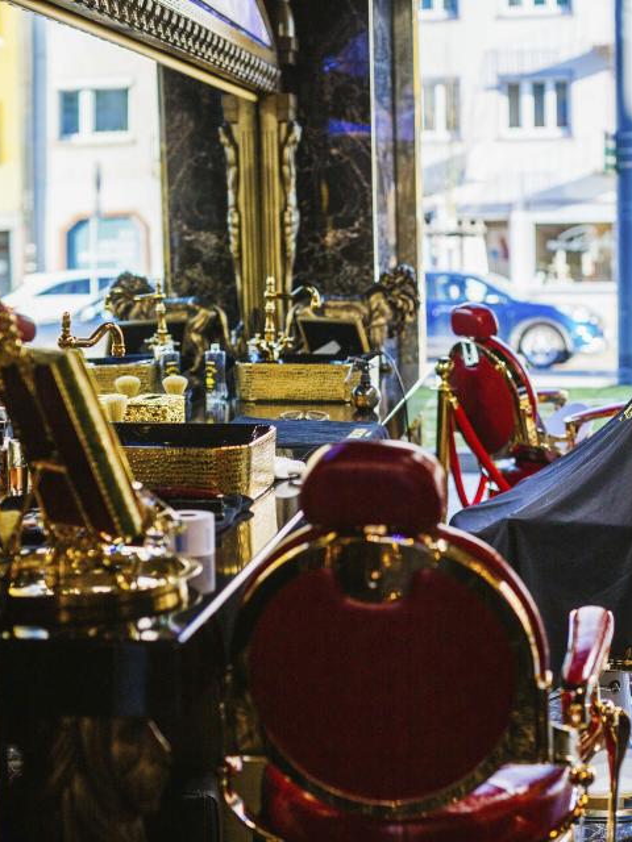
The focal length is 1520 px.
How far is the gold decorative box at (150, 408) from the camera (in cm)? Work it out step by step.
Opposite edges: (124, 408), (186, 408)
True size ≈ 13.7 cm
Size in pixels = 186 - 124 = 62 px
Depth = focal length × true size / size in pixels = 1520 × 13.7 / 62 = 335.9 cm
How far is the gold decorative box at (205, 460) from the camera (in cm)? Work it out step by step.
Opposite edges: (125, 453), (277, 455)
True size ≈ 28.1 cm
Size in pixels = √((277 - 125)² + (455 - 453)²) = 152 px
Depth = focal length × true size / size in pixels = 1520 × 28.1 / 152 = 281.0 cm
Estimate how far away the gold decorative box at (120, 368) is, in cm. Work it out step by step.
Opposite edges: (91, 376), (160, 375)
True size ≈ 18.3 cm
Size in pixels = √((160 - 91)² + (376 - 375)²) = 69 px
Depth = focal length × true size / size in pixels = 1520 × 18.3 / 69 = 403.1 cm
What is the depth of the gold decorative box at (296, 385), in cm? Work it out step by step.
Opposite edges: (236, 383), (356, 383)
True size ≈ 35.3 cm
Size in pixels = 356 - 236 = 120 px
Depth = focal length × true size / size in pixels = 1520 × 35.3 / 120 = 447.1 cm
